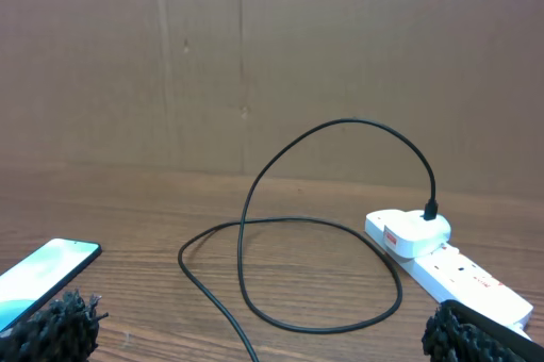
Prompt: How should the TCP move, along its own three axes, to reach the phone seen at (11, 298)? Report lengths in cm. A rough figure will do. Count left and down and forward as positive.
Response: [26, 17, 20]

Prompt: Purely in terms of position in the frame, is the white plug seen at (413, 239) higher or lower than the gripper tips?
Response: higher

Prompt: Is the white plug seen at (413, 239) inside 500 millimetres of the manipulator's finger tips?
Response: yes

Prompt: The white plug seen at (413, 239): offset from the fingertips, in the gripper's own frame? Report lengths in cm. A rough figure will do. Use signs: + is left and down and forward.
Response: [-15, 13, 24]

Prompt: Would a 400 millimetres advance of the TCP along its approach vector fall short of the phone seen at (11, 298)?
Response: no

